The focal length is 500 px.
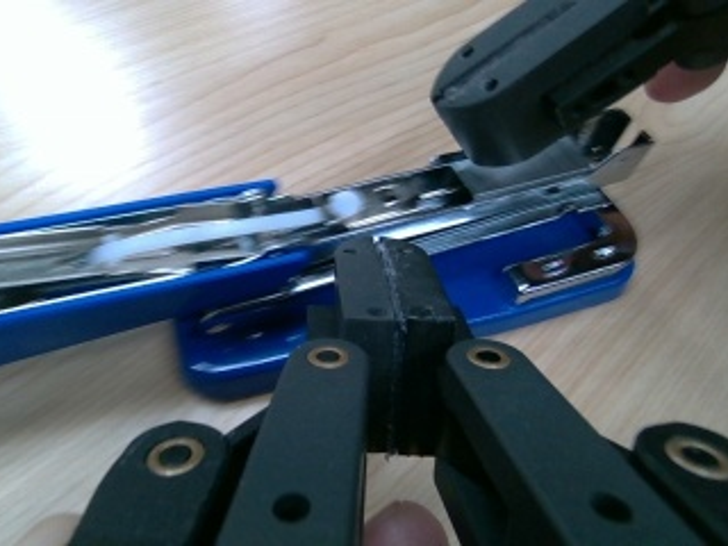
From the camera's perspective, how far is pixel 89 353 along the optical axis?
11.8 centimetres

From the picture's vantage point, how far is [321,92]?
197 mm

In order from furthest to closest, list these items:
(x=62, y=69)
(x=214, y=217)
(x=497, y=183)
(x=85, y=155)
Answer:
(x=62, y=69)
(x=85, y=155)
(x=497, y=183)
(x=214, y=217)

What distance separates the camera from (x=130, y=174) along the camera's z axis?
6.15 inches

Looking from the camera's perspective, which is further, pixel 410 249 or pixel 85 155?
pixel 85 155

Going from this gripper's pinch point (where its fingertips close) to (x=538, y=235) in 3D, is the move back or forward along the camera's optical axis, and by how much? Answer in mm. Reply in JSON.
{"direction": "forward", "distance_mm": 33}

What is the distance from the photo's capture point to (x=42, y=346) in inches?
3.78

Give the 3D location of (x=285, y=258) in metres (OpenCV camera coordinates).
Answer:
(-0.017, -0.003, 0.104)

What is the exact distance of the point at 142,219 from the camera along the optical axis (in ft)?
0.344

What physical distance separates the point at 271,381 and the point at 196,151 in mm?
92

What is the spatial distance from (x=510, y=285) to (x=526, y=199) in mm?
24

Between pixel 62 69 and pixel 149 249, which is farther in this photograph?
pixel 62 69

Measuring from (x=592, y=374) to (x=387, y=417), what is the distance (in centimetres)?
9.2

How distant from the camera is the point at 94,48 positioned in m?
0.195

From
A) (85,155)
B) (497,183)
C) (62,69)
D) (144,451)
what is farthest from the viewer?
(62,69)

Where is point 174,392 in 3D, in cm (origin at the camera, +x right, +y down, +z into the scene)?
(-4.6, 2.9, 11.6)

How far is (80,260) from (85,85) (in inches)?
4.72

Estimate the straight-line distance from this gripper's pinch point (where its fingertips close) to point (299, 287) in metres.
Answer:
0.017

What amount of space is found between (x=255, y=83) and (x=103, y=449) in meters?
0.147

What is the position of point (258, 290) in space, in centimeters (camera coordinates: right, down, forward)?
(-2.4, 0.4, 10.9)

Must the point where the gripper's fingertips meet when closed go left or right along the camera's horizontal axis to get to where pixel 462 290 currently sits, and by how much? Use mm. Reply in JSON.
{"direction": "right", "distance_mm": 24}

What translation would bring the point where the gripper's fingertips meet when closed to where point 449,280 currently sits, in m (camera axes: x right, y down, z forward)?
(0.021, 0.000, 0.021)

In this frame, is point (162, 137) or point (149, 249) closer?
point (149, 249)

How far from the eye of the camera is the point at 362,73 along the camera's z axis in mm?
208

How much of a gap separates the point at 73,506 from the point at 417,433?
0.080 meters

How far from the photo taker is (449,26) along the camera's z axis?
24.2cm

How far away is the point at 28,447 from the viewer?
10.3cm
